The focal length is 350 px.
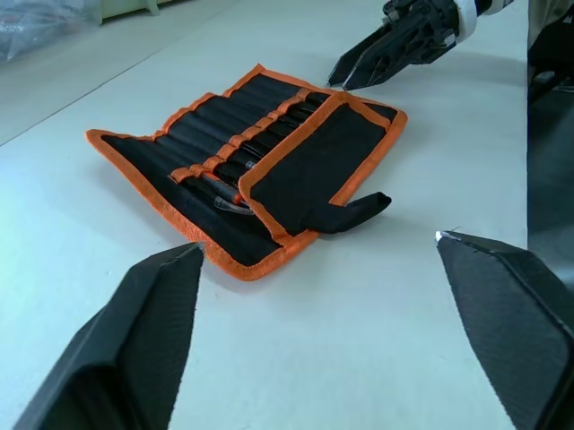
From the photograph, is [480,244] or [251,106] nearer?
[480,244]

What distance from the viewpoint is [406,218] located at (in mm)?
217

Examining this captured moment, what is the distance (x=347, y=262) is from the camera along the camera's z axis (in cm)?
19.4

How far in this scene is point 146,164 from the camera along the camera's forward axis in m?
0.24

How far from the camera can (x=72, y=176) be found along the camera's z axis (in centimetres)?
23.0

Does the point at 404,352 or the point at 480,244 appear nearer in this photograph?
the point at 480,244

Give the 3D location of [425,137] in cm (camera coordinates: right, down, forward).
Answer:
(11.0, -6.1, 27.9)

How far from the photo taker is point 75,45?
0.39m

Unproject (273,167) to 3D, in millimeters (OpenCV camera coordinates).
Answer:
(-10, -31, 239)

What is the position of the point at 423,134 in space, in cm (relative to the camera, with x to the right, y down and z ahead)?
(10.9, -6.4, 28.1)

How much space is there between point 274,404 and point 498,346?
0.10 meters

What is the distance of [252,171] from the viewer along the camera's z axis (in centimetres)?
23.0

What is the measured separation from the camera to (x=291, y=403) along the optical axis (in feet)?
0.47

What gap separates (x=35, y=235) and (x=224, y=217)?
4.21 inches

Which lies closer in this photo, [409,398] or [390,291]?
[409,398]

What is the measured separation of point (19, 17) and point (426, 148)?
409mm

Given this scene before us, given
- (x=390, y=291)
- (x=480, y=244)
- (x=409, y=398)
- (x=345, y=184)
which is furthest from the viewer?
(x=345, y=184)

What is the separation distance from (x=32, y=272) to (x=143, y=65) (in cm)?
25.2

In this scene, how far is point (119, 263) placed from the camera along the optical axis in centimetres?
18.5

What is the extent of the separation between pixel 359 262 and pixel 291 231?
4.3 centimetres

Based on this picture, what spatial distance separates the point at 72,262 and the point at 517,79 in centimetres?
41.0

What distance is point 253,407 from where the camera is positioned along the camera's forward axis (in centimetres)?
14.0

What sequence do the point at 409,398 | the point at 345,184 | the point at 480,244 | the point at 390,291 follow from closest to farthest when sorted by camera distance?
the point at 480,244 → the point at 409,398 → the point at 390,291 → the point at 345,184
